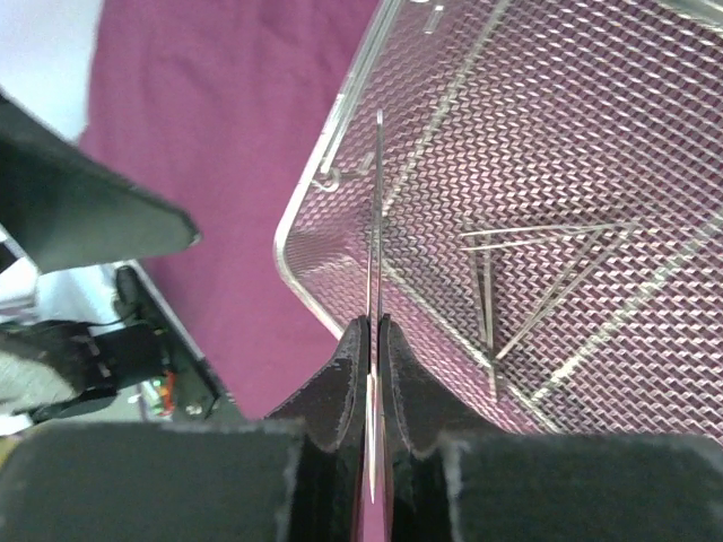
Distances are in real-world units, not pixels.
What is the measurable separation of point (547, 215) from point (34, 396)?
0.799ft

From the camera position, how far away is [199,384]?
20.41 inches

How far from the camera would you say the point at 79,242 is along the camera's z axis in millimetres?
179

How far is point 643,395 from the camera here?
254 mm

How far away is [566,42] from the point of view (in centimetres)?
24.7

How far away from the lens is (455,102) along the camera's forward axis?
0.291 metres

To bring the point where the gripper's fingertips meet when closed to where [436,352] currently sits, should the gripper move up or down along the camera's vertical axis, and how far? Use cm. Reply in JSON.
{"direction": "down", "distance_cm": 3.8}

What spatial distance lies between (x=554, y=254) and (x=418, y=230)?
9.0cm

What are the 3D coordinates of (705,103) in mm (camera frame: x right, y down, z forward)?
(158, -77, 215)

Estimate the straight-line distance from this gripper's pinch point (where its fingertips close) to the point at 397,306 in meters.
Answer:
0.194

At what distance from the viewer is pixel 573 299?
267mm

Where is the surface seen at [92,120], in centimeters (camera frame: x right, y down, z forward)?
(-31.3, -17.6, 57.5)

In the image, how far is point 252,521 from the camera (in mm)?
30

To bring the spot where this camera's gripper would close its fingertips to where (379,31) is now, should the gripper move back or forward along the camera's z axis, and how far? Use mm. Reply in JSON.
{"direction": "forward", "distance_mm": 93}

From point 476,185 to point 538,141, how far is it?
0.044 meters

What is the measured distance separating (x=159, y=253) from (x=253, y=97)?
265 mm

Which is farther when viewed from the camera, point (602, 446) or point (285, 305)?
point (285, 305)

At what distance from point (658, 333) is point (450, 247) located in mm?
126

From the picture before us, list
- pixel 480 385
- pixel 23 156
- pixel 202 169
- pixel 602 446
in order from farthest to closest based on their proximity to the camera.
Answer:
pixel 202 169 > pixel 480 385 > pixel 23 156 > pixel 602 446

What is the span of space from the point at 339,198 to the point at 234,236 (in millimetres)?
169

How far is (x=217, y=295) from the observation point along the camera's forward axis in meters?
0.482

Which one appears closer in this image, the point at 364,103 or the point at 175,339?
the point at 364,103

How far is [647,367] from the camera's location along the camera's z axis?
0.817ft

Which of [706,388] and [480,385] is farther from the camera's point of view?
[480,385]

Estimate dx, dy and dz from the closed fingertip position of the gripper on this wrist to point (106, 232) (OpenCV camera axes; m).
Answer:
(-0.093, -0.031, 0.024)

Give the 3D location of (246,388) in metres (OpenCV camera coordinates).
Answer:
(-0.111, 0.115, 0.480)

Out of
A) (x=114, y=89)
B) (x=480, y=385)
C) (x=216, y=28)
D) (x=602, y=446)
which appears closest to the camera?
(x=602, y=446)
